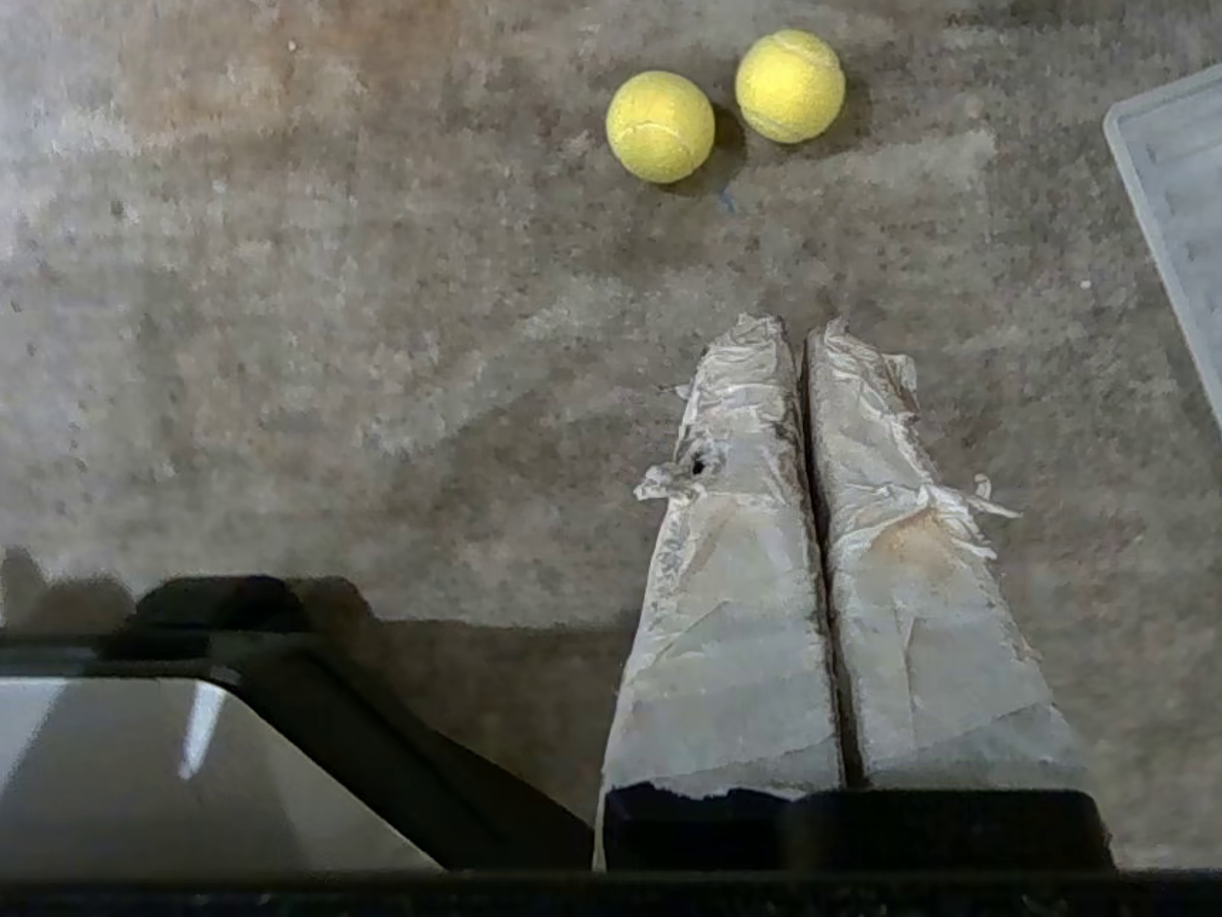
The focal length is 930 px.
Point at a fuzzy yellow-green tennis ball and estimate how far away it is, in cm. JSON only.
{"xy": [792, 80], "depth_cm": 54.5}
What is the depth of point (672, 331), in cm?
60.5
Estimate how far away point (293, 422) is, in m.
0.623
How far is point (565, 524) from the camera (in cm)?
60.9
